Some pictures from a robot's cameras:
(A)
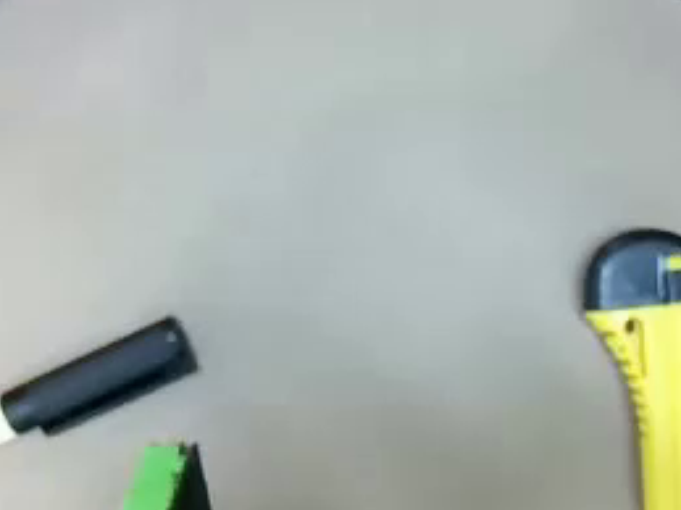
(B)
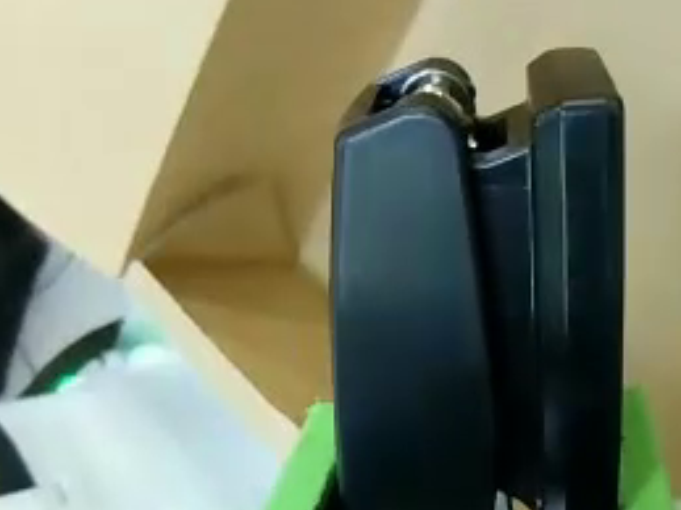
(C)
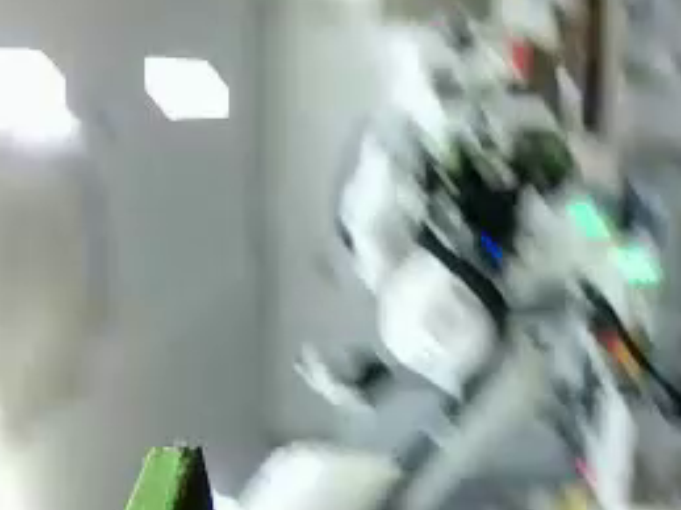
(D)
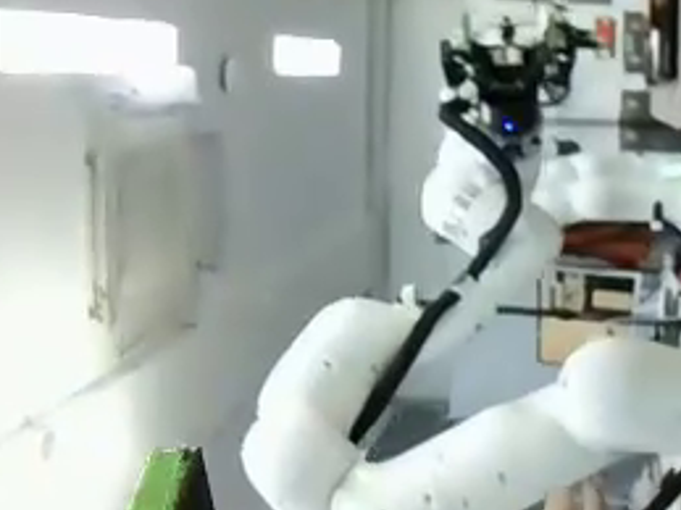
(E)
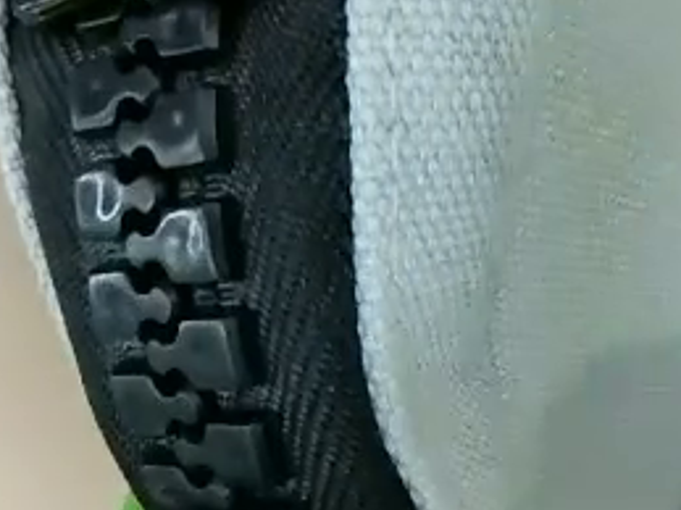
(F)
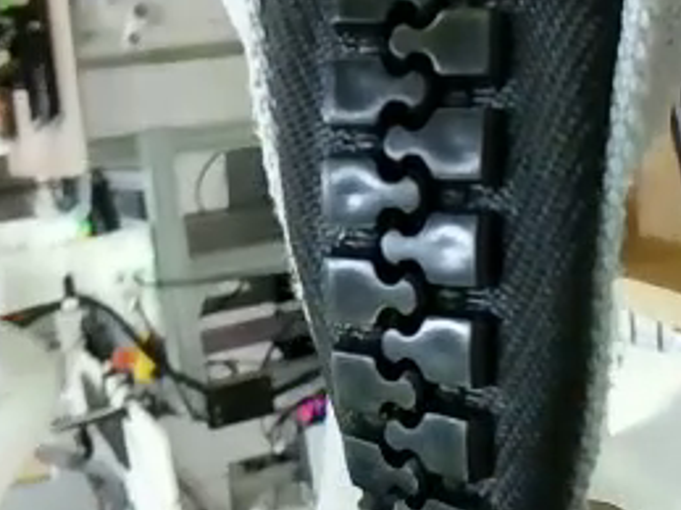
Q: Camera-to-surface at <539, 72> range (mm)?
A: About 70mm
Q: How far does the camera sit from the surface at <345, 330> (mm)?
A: About 76mm
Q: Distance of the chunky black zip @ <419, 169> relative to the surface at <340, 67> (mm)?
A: About 10mm
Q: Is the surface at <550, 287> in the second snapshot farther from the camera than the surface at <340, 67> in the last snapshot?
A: Yes
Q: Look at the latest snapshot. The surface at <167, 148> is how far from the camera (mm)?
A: About 1894mm
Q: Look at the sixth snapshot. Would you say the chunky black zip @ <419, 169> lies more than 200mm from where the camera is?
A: No
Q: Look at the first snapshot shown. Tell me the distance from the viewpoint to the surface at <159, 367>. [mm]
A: About 236mm
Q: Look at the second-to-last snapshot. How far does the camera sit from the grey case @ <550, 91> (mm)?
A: About 72mm
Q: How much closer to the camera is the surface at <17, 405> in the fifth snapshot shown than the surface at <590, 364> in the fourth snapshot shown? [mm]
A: 669mm
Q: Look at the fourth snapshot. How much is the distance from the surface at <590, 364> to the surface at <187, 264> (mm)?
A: About 2818mm
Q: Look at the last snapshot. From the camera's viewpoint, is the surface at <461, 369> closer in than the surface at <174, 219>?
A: Yes
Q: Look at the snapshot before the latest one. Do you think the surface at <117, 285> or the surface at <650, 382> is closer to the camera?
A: The surface at <117, 285>
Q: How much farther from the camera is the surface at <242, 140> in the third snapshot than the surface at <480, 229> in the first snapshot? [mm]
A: 5285mm
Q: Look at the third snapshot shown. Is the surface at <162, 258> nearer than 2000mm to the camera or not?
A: No
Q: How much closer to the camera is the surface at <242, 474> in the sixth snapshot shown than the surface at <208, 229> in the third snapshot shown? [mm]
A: 2806mm
